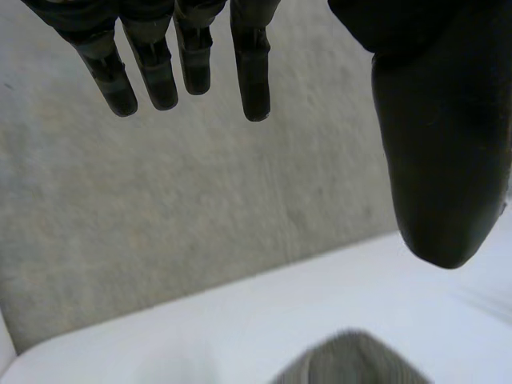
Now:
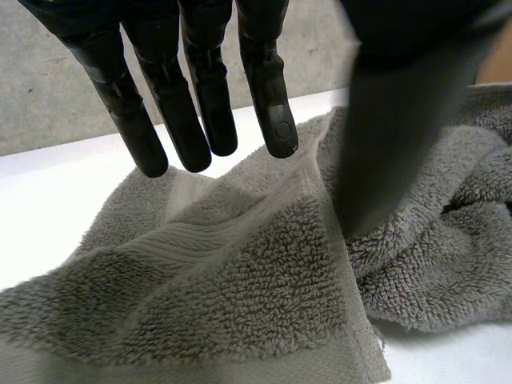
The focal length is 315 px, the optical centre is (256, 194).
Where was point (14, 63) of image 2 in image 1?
[183, 229]
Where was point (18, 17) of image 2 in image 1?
[189, 195]
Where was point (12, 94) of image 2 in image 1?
[179, 252]
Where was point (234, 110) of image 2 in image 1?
[359, 246]
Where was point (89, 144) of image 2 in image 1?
[233, 292]
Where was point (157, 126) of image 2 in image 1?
[288, 268]
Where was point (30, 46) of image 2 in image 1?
[194, 214]
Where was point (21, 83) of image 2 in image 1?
[185, 243]
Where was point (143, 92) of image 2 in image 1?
[277, 238]
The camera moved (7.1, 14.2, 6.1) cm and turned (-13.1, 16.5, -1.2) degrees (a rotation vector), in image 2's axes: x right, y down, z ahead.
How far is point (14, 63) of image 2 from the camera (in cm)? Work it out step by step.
Match in image 1: (183, 229)
Lens distortion: small
Corrected for the turn = (183, 229) rotated by (13.1, -16.5, 1.2) degrees = (77, 153)
Disparity in y = 153 − 63 = 90 px
Pixels from centre = 153 − 194 = -41 px
Depth = (focal length × move down − pixels from centre × move ahead) / disparity = (315 × 14.2 − (-41) × 6.1) / 90 = (4473 − (-250.1)) / 90 = 4723.1 / 90 = 52.5 cm
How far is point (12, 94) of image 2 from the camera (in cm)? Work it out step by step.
Match in image 1: (179, 252)
Lens distortion: small
Corrected for the turn = (179, 252) rotated by (13.1, -16.5, 1.2) degrees = (74, 179)
Disparity in y = 179 − 94 = 85 px
Pixels from centre = 179 − 194 = -15 px
Depth = (focal length × move down − pixels from centre × move ahead) / disparity = (315 × 14.2 − (-15) × 6.1) / 85 = (4473 − (-91.5)) / 85 = 4564.5 / 85 = 53.7 cm
